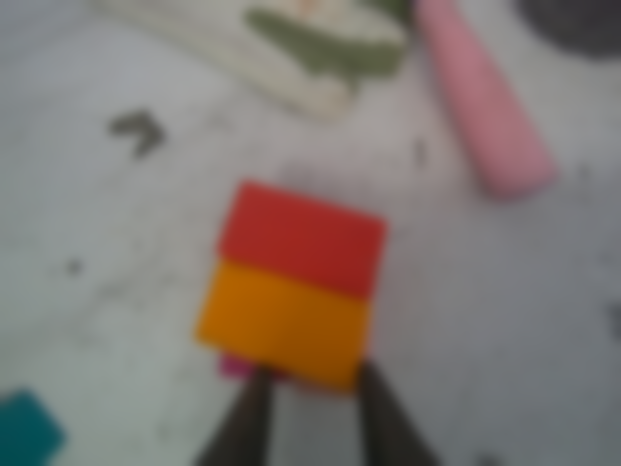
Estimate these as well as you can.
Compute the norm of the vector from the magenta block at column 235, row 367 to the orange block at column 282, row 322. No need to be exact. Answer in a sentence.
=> The distance separating the magenta block at column 235, row 367 and the orange block at column 282, row 322 is roughly 3 cm.
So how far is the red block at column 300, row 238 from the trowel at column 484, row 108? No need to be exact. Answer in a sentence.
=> The distance from the red block at column 300, row 238 to the trowel at column 484, row 108 is 10 cm.
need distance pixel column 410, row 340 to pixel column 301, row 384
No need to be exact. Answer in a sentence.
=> distance from pixel column 410, row 340 to pixel column 301, row 384 is roughly 5 cm
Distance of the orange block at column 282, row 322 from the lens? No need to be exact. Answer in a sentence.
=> In camera coordinates, the orange block at column 282, row 322 has a depth of 9 cm.
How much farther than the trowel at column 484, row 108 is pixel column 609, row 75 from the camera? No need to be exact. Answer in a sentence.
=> The depth of pixel column 609, row 75 exceeds that of the trowel at column 484, row 108 by 3 cm.
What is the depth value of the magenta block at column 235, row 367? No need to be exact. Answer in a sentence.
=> Looking through the camera, the magenta block at column 235, row 367 is about 10 cm away.
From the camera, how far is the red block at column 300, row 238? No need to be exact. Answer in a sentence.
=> The distance from the camera to the red block at column 300, row 238 comes out to 10 cm.
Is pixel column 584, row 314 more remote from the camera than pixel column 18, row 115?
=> no
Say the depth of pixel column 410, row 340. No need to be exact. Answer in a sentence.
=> Along the camera's viewing axis, pixel column 410, row 340 is 12 cm out.
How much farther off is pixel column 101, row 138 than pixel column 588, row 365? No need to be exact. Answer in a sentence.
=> Compared with pixel column 588, row 365, pixel column 101, row 138 is farther from the lens by 3 cm.
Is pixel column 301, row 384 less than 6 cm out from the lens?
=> no
